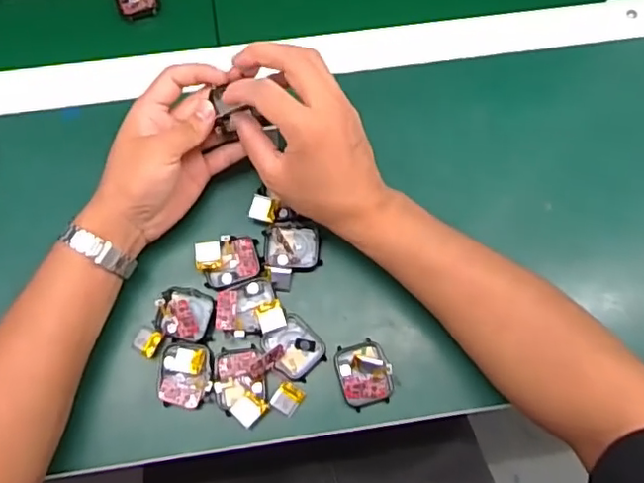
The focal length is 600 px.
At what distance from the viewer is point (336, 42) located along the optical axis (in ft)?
1.795

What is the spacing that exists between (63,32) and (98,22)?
3.1 cm

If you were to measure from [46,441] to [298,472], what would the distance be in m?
0.270

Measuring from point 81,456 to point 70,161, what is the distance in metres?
0.248

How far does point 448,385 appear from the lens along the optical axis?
0.454 metres

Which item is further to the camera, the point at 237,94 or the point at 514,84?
the point at 514,84

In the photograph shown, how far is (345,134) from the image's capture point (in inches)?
15.80

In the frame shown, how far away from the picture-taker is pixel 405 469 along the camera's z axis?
59.4 centimetres

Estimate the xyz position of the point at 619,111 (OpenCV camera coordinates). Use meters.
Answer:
(0.250, -0.109, 0.503)

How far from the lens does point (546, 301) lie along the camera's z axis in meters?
0.406

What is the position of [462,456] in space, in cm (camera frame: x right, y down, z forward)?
(14.4, 22.1, 61.6)

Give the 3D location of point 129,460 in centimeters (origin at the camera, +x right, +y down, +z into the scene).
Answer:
(-14.1, 16.0, 43.8)

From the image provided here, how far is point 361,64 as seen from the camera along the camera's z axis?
52.3 cm

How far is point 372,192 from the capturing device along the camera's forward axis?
0.423m

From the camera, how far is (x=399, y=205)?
429 mm

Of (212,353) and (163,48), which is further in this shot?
(163,48)

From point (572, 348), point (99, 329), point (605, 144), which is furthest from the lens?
point (605, 144)

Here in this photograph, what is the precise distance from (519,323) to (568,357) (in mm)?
37

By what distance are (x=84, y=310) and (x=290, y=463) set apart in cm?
28.7

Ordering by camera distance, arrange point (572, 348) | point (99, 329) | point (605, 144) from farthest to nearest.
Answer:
point (605, 144), point (99, 329), point (572, 348)

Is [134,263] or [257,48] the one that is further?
[134,263]

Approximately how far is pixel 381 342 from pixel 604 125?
0.264 meters

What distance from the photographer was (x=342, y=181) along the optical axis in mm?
411
